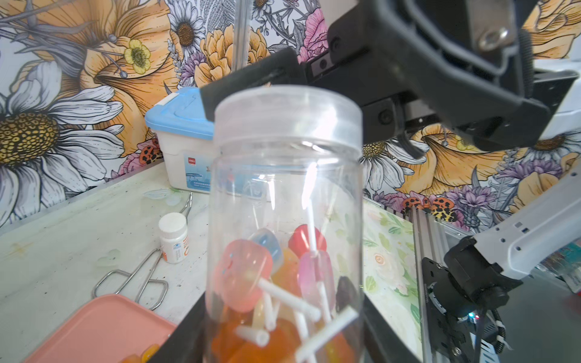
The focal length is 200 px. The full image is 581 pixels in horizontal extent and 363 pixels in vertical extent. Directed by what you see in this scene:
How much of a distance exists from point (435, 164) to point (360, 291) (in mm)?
683

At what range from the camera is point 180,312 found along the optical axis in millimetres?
317

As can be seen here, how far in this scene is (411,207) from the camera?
2.233 ft

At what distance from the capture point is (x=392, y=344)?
0.199ft

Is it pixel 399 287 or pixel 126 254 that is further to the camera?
pixel 399 287

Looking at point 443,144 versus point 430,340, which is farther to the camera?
point 443,144

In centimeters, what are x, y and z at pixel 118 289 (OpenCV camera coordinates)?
(-26.3, 16.9, 32.2)

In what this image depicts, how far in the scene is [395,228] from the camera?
0.579m

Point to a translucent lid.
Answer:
(288, 113)

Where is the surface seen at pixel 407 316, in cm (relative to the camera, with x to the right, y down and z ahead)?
(23.5, 25.1, 38.8)

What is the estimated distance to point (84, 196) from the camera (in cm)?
45.8

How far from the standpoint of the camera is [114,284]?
1.079 ft

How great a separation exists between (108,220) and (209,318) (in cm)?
48.6

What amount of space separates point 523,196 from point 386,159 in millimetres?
342

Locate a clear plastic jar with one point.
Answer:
(285, 195)

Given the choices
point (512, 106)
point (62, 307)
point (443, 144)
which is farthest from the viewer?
point (443, 144)

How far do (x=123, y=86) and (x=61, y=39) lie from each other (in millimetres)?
116

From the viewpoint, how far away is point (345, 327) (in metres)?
0.060

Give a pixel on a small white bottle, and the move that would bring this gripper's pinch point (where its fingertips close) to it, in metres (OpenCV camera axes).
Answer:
(172, 235), offset (-0.183, 0.042, 0.239)

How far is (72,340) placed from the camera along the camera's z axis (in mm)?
266
